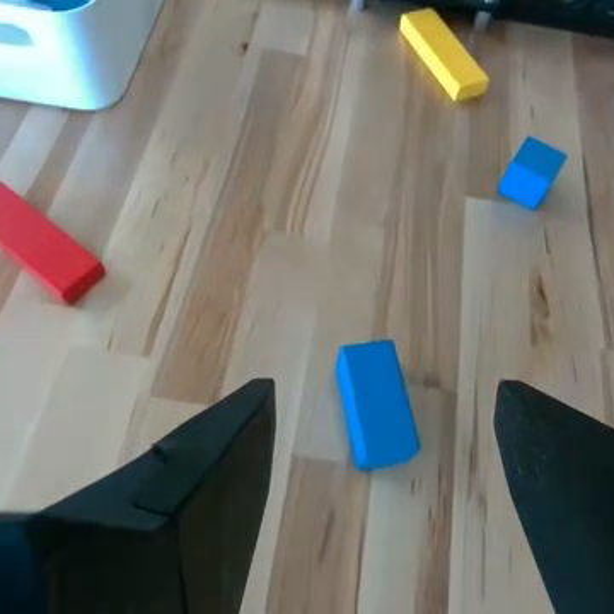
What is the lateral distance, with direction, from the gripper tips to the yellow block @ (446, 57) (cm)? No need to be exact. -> right 7 cm
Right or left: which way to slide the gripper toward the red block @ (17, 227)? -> left
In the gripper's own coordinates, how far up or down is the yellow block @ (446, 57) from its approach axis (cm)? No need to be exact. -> up 10 cm
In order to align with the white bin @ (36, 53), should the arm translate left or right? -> left
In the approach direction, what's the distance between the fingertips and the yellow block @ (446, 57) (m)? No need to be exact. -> 0.37 m
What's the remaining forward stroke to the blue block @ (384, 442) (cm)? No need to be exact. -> 14 cm
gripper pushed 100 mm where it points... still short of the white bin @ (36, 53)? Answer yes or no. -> yes
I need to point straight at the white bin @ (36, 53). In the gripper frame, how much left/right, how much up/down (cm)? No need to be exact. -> left 20 cm, up 9 cm
